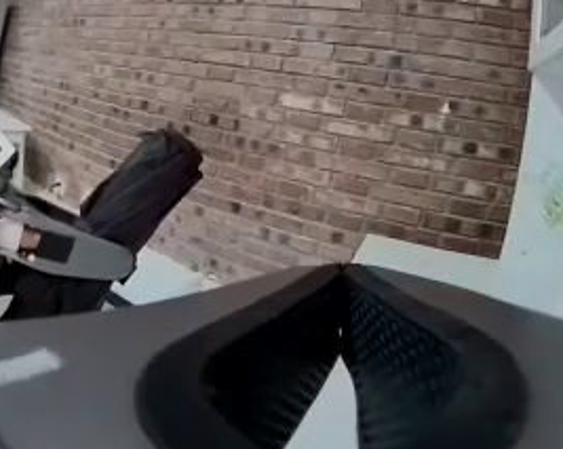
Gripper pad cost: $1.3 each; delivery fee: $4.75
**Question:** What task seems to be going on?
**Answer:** A robot setup seems to be handling a long dark object at the left, though the exact task isn't clear.

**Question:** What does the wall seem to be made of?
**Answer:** The wall seems to be made of brick.

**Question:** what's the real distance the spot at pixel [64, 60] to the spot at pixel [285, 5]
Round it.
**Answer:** The distance separating the spot at pixel [64, 60] and the spot at pixel [285, 5] is roughly 129 centimetres.

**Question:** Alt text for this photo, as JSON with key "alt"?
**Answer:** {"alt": "Wrist camera view of a gripper with dark ridged fingers, with a dark object at left and a brick wall behind"}

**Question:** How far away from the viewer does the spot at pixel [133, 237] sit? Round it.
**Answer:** From the lens, the spot at pixel [133, 237] is about 26 centimetres away.

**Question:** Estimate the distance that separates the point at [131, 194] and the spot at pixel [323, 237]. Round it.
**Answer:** The distance of the point at [131, 194] from the spot at pixel [323, 237] is about 83 centimetres.

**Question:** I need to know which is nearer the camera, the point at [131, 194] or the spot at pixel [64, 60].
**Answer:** The nearer to the camera, of the point at [131, 194] and the spot at pixel [64, 60], is the point at [131, 194].

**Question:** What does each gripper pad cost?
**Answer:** $1.3 each

